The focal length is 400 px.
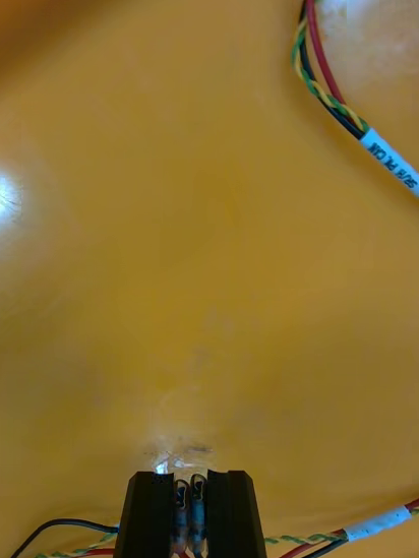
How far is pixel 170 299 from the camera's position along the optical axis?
0.125m

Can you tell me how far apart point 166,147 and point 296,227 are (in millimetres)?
44

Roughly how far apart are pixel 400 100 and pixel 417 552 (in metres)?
0.162

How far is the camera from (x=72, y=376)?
0.433 feet

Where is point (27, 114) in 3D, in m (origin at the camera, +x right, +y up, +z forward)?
(-0.051, 0.046, 0.111)

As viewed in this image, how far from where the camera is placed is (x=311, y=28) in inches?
4.02

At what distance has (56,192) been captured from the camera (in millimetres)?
116

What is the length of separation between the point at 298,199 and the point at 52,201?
2.84 inches

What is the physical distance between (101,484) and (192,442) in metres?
0.039

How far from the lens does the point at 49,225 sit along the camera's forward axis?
4.67 inches

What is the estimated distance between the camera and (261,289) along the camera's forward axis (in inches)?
4.92

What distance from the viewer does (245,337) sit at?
0.424 ft

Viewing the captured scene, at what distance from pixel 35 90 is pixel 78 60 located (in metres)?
0.015

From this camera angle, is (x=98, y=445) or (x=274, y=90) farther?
(x=98, y=445)

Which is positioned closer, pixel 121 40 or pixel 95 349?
pixel 121 40

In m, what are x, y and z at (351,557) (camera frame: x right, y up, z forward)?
(0.055, -0.109, 0.155)

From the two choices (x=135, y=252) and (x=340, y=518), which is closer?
(x=135, y=252)

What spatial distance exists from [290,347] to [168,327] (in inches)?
1.56

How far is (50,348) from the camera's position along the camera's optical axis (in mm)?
129

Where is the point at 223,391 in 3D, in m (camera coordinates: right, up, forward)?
(0.005, -0.038, 0.134)

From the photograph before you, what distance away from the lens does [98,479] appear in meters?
0.143
